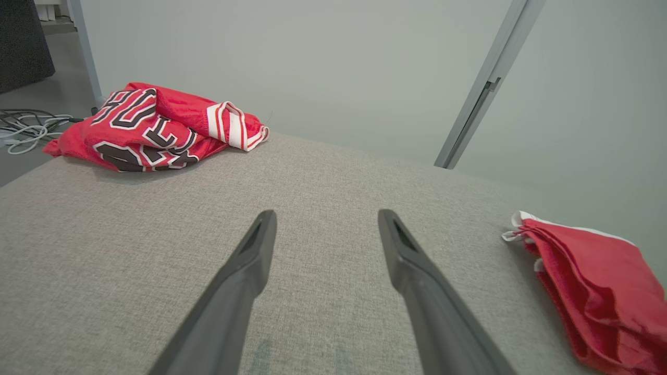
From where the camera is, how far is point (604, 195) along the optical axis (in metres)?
0.75

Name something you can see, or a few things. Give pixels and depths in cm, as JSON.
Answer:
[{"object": "garment", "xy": [599, 291], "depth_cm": 18.2}, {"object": "jersey", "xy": [151, 125], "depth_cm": 23.8}]

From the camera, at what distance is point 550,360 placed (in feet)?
0.58

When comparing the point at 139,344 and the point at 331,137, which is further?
the point at 331,137

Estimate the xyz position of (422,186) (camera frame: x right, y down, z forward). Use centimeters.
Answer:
(12.2, 0.8, 34.9)

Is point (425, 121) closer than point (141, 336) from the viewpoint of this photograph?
No

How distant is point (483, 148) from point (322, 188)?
60.9 centimetres

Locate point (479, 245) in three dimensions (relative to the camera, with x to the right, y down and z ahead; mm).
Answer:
(149, 66, 261)

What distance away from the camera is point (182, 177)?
267 millimetres

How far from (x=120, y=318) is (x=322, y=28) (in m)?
0.61

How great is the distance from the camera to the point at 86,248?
0.18m

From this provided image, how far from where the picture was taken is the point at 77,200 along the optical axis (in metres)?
0.22

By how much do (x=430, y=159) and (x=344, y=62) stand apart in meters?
0.36

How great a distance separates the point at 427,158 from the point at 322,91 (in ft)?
1.13

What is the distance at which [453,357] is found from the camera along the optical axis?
5.4 cm

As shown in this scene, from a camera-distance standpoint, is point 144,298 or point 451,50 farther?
point 451,50

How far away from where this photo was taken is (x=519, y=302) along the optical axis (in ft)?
0.69

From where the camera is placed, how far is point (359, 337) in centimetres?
16.7
